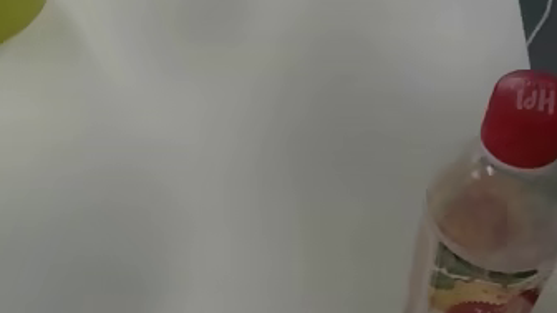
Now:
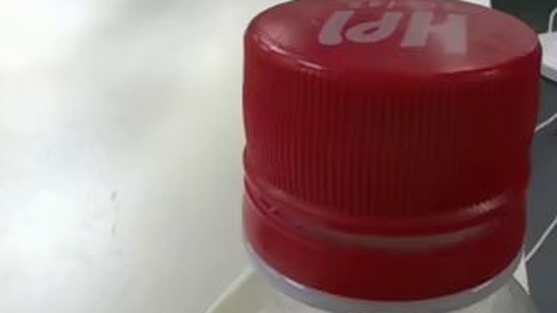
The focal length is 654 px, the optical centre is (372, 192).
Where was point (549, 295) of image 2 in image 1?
hidden
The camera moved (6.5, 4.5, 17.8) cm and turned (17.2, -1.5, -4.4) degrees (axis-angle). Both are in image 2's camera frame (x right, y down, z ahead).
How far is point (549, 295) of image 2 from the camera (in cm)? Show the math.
In image 1: hidden, so can't triangulate
Depth by eye ≈ 144.8 cm
